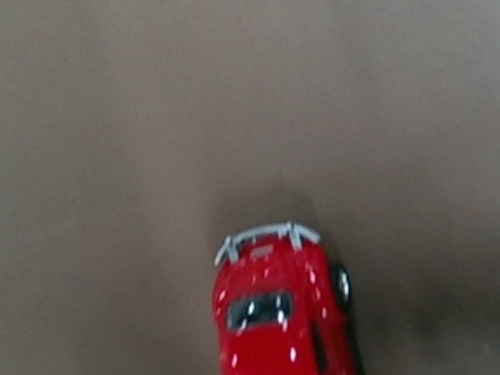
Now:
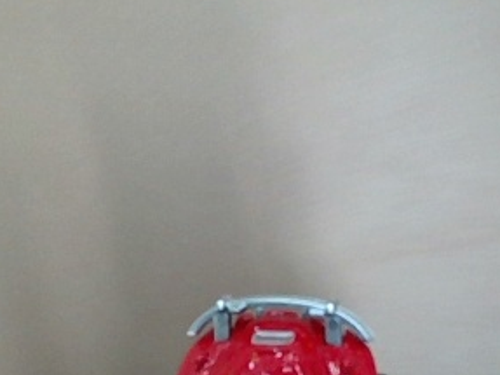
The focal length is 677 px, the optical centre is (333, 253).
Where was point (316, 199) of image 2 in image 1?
out of view
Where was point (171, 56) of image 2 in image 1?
out of view
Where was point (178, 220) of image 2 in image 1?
[363, 69]
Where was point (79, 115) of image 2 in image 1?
out of view
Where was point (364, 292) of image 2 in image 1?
out of view
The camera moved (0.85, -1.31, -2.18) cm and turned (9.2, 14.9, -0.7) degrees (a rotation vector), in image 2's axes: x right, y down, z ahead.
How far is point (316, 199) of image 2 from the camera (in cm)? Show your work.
In image 1: out of view, so can't triangulate
Estimated depth ≈ 25.3 cm
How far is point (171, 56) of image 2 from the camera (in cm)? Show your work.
In image 1: out of view, so can't triangulate
Estimated depth ≈ 24.8 cm
